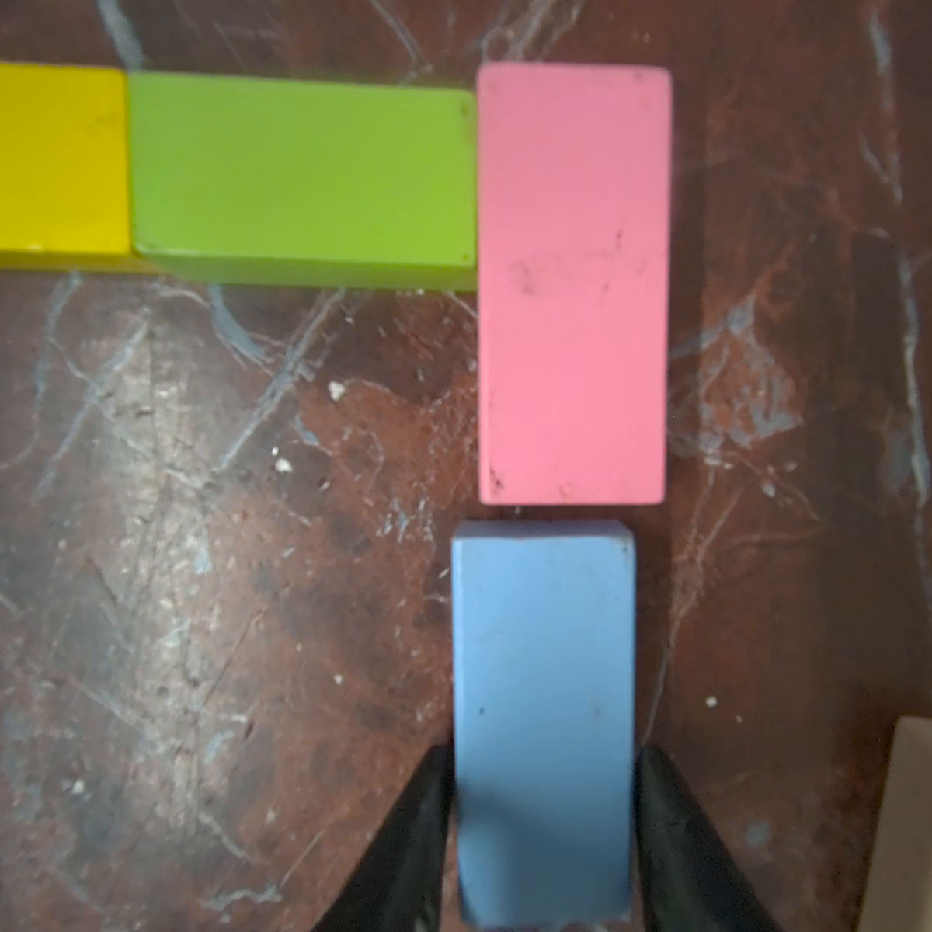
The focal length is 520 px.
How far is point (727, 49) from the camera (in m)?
0.092
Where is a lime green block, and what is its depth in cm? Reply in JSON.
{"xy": [297, 182], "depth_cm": 7.7}
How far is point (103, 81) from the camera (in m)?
0.075
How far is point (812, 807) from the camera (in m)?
0.103
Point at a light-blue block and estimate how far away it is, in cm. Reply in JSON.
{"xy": [545, 577], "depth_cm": 8.0}
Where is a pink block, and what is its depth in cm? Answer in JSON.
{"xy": [576, 124], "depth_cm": 7.7}
